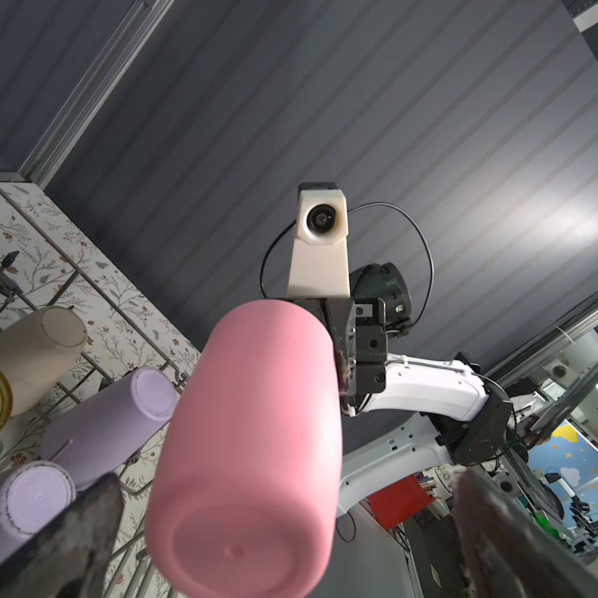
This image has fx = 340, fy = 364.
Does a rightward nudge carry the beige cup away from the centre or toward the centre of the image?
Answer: Toward the centre
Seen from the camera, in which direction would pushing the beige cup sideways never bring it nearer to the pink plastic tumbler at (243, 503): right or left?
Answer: Left
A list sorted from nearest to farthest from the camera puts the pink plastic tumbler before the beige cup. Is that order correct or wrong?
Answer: Correct
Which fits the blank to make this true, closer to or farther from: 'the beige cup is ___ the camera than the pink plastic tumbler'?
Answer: Farther from
